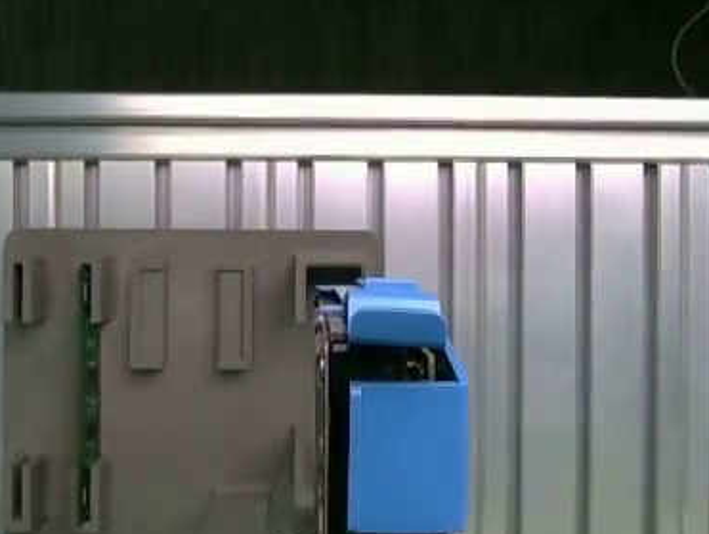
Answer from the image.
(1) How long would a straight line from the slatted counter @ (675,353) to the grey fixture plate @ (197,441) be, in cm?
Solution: 27.7
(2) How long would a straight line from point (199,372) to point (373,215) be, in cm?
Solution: 13.0
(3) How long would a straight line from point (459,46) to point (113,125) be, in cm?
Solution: 94.0
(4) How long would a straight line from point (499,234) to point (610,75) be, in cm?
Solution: 96.0
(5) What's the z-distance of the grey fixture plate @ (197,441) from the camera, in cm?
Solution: 41.5
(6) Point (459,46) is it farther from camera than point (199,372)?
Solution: yes
